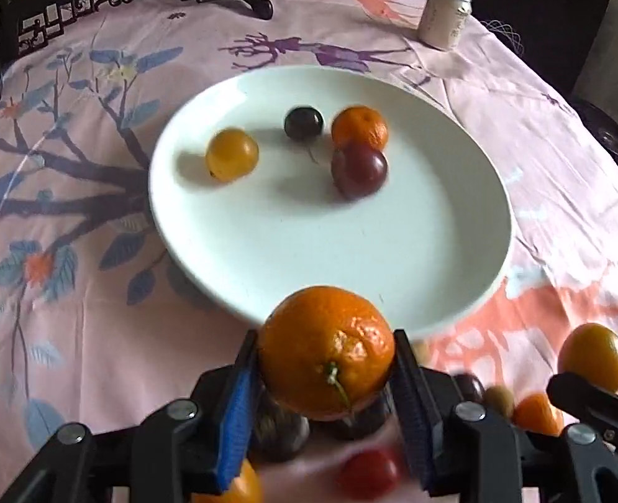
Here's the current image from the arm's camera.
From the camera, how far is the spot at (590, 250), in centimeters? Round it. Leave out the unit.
29

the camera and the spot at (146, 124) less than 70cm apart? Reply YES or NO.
YES

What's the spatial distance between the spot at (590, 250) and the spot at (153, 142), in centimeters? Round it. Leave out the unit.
40

